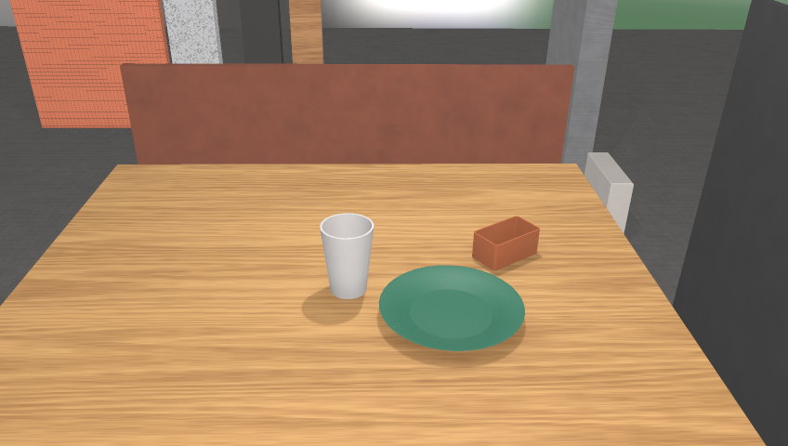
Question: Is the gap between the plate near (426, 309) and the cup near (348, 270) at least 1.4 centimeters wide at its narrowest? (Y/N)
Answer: Y

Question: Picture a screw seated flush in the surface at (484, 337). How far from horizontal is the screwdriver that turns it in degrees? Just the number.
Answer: 70

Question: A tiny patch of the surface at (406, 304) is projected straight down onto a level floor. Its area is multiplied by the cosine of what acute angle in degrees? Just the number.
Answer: 21

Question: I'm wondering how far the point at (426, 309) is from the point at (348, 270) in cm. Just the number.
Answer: 12.2

